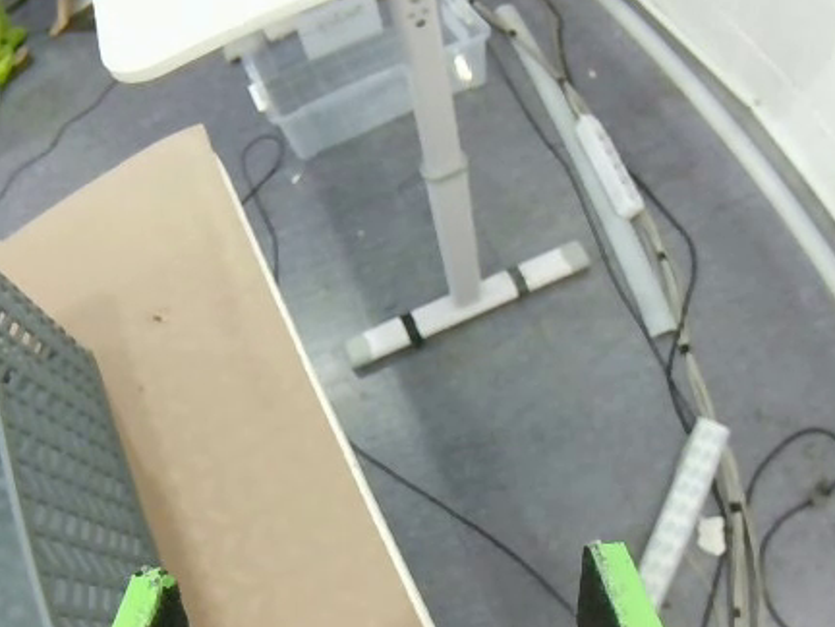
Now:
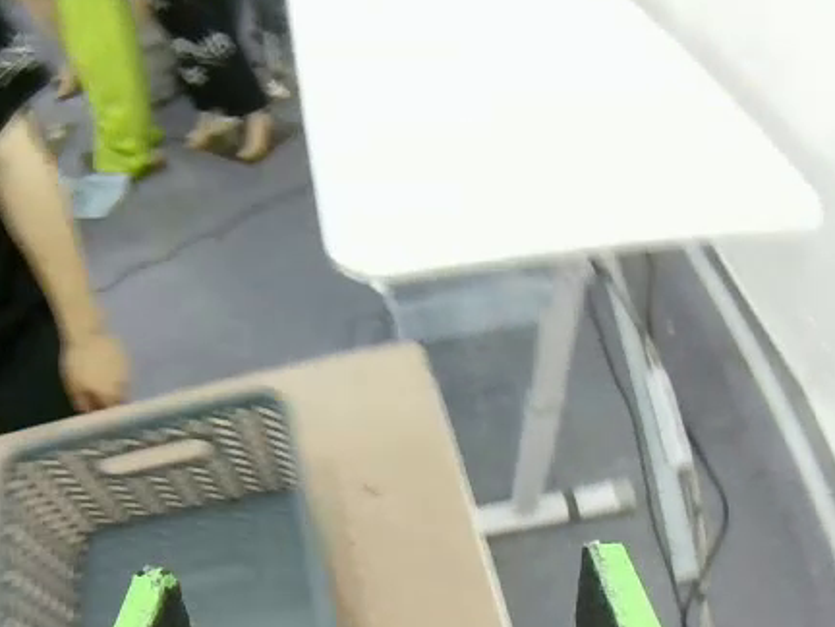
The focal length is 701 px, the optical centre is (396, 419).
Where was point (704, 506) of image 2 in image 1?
[667, 250]
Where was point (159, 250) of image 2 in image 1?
[39, 144]
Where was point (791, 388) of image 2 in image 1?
[738, 109]
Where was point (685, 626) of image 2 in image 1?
[673, 385]
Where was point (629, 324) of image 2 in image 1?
[544, 76]
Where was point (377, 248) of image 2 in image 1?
[147, 41]
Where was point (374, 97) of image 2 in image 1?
out of view
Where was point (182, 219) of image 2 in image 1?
[55, 106]
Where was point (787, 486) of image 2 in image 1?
[756, 214]
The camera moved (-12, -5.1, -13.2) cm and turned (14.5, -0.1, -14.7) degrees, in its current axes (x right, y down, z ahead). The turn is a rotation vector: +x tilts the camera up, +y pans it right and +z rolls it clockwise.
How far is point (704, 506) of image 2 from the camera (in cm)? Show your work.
Same point in image 1: (667, 250)
Lens distortion: too large to triangulate
Estimated depth ≈ 149.7 cm
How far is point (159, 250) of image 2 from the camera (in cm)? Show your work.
Same point in image 1: (39, 144)
Lens distortion: too large to triangulate
Estimated depth ≈ 204.1 cm
